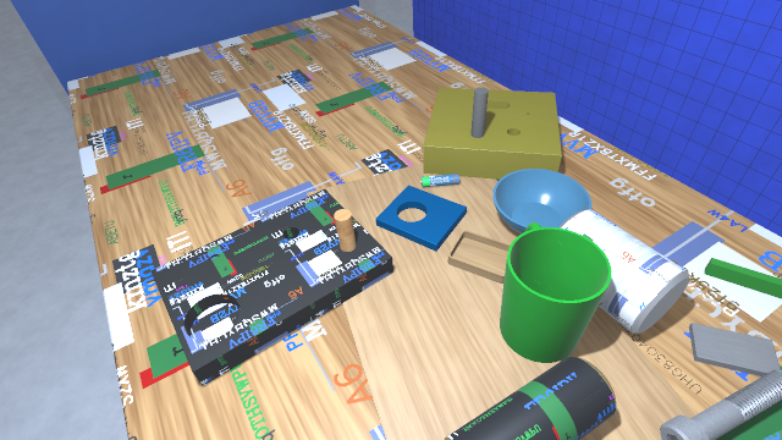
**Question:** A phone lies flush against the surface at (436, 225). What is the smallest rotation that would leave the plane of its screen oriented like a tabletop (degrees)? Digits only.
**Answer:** 0

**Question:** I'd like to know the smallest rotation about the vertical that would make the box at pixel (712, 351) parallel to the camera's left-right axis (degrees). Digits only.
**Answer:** 19

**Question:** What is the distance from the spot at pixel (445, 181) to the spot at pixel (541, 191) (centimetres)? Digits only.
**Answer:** 12.3

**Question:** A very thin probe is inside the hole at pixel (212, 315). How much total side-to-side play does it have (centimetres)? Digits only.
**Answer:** 5.4

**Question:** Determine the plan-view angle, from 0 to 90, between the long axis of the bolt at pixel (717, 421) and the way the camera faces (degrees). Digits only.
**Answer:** 69

